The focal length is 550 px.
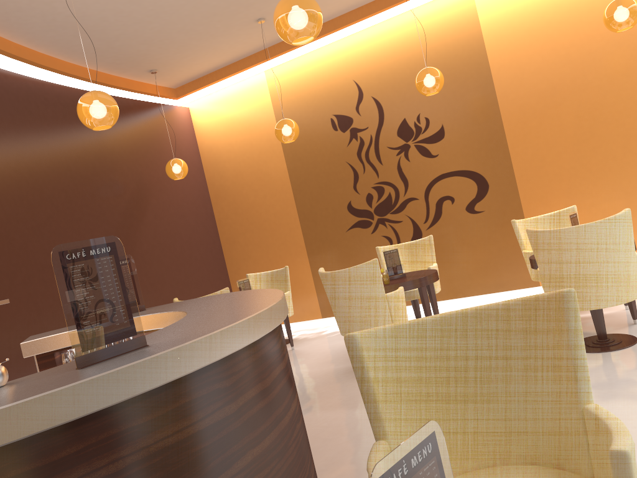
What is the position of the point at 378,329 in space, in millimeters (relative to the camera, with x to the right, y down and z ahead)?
(201, 303, 1849)

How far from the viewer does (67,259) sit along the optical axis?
1.84 m

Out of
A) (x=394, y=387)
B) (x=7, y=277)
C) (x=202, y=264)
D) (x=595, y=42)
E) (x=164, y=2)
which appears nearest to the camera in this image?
(x=394, y=387)

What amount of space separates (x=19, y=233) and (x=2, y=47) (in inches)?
73.5

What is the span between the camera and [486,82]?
6.76 meters

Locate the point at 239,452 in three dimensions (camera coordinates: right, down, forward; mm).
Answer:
(-288, 777, 2006)

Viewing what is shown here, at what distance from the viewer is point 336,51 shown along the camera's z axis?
762 centimetres

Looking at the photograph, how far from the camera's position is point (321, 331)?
775 centimetres

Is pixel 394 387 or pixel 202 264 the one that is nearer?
pixel 394 387

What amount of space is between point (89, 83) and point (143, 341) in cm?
602

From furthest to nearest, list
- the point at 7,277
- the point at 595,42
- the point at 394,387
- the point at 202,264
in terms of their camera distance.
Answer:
the point at 202,264, the point at 595,42, the point at 7,277, the point at 394,387

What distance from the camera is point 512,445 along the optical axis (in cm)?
183

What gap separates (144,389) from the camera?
1.69 metres

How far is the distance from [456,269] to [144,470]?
5987mm

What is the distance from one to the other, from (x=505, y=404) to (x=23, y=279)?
199 inches

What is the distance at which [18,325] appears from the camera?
5.23m

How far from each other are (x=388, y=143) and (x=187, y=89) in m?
3.21

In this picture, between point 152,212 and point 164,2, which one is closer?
point 164,2

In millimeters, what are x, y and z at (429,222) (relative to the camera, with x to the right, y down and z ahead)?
(1468, -218, 7295)

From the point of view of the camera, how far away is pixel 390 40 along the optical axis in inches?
285

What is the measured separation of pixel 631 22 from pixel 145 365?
5.07 metres

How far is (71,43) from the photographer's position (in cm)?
606

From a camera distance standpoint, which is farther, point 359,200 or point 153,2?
point 359,200
